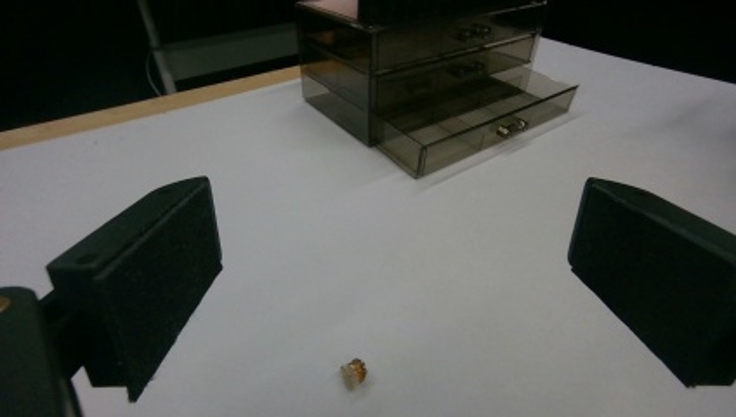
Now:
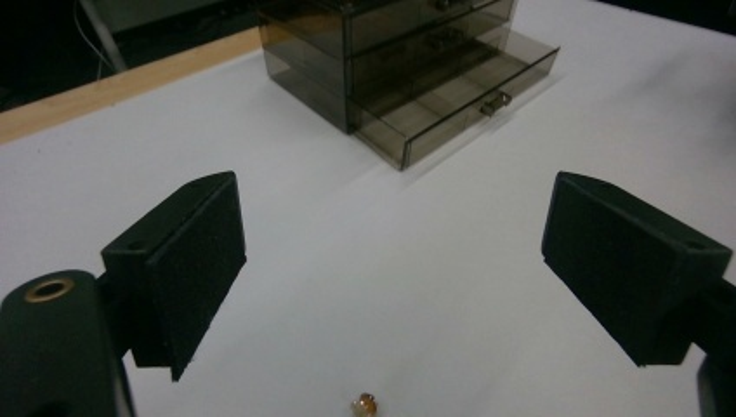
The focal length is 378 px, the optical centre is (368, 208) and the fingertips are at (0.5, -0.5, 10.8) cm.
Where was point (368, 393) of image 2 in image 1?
[359, 359]
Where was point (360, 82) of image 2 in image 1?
[385, 102]
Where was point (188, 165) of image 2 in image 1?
[208, 165]
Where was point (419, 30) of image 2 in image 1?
[441, 57]
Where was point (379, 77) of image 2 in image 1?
[403, 99]
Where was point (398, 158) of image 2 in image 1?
[414, 168]
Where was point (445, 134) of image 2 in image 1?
[462, 152]
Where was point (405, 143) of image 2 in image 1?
[420, 149]
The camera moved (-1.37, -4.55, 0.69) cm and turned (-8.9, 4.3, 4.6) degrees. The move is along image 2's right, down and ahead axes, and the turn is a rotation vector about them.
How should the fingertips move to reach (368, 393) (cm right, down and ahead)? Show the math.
Match in image 1: (359, 359)
Lens distortion: small
With the camera's turn undone = (359, 359) rotated by (8.9, -4.3, -4.6) degrees = (341, 296)
Disparity in y = 296 − 393 = -97 px
Pixels from centre = 296 − 208 = 88 px
Depth = (focal length × move down − pixels from centre × move ahead) / disparity = (378 × (-4.55) − 88 × 0.69) / (-97) = (-1719.9 − 60.72) / (-97) = -1780.62 / (-97) = 18.4 cm
Right of the camera = (x − centre x) × depth / focal length = (368 − 368) × 18.4 / 378 = 0.0 cm
Down from the camera = (y − centre y) × depth / focal length = (393 − 208) × 18.4 / 378 = 9.0 cm
From the fingertips = (right, down, depth) − fingertips = (0.0, 9.0, 18.4) − (0.5, -0.5, 10.8) = (-0.5, 9.5, 7.6) cm
Between the fingers? no
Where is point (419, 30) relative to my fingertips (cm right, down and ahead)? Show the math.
Match in image 1: (441, 57)
Lens distortion: small
With the camera's turn undone = (441, 57) rotated by (8.9, -4.3, -4.6) degrees = (401, -19)
Disparity in y = -19 − 30 = -49 px
Pixels from centre = -19 − 208 = -227 px
Depth = (focal length × move down − pixels from centre × move ahead) / disparity = (378 × (-4.55) − (-227) × 0.69) / (-49) = (-1719.9 − (-156.63)) / (-49) = -1563.27 / (-49) = 31.9 cm
Right of the camera = (x − centre x) × depth / focal length = (419 − 368) × 31.9 / 378 = 4.3 cm
Down from the camera = (y − centre y) × depth / focal length = (30 − 208) × 31.9 / 378 = -15.0 cm
From the fingertips = (right, down, depth) − fingertips = (4.3, -15.0, 31.9) − (0.5, -0.5, 10.8) = (3.8, -14.5, 21.1) cm
Between the fingers? no
